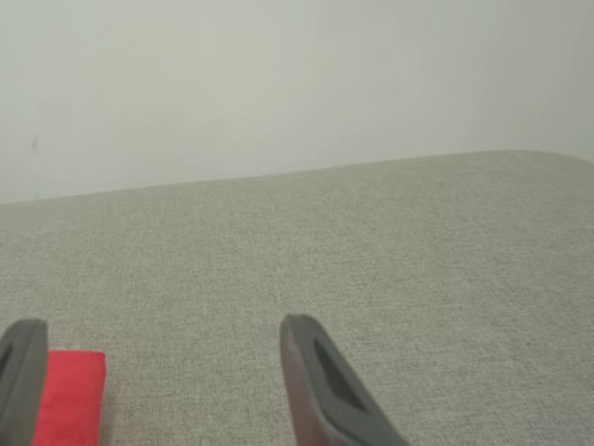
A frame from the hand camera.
Out of the surface at <277, 227> and the surface at <527, 111>, which is closer in?
The surface at <277, 227> is the nearer one.
Not the pixel distance, the real one: how far is the surface at <29, 166> from the surface at <527, 111>?
The distance is about 0.512 m.
What's the camera's distance to the surface at <520, 46>?
The camera is 0.638 m from the surface at <520, 46>.
How far off is the surface at <487, 129> from whoever took this picture?
0.669 m.
I need the actual distance from the surface at <520, 46> to the surface at <289, 126>, not the on-screen one.
Around 0.229 m, point to point.
